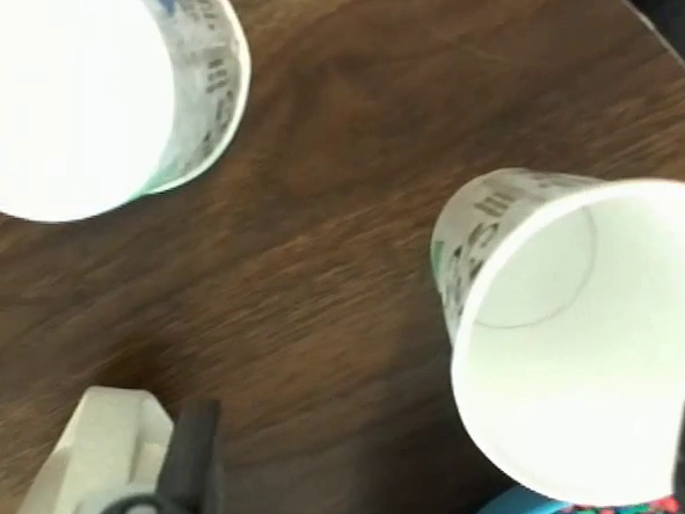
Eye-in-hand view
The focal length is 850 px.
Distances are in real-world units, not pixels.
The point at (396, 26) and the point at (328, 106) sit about 3.6 cm from each other.
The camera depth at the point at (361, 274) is 32.8 cm.
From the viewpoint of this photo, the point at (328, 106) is 31.1 cm away.
